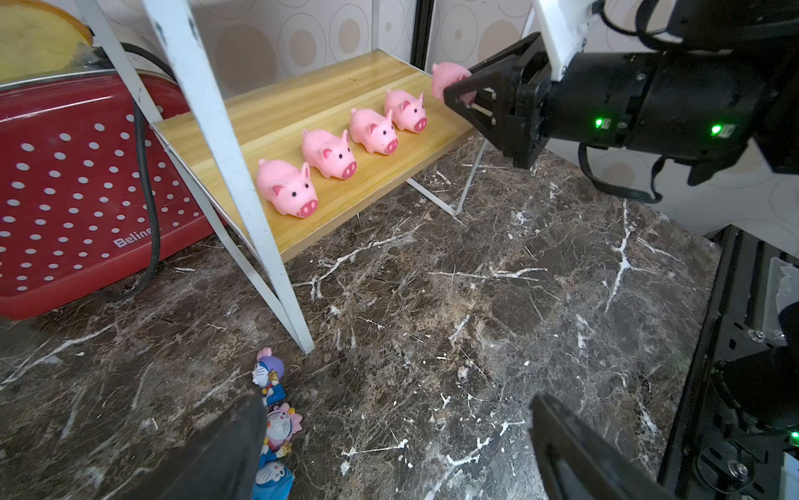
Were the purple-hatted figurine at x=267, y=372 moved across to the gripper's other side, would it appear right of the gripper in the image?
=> Yes.
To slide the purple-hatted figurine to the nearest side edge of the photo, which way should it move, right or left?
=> Left.
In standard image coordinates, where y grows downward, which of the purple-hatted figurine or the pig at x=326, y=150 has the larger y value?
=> The purple-hatted figurine.
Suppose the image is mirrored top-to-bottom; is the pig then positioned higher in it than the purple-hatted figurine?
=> No.
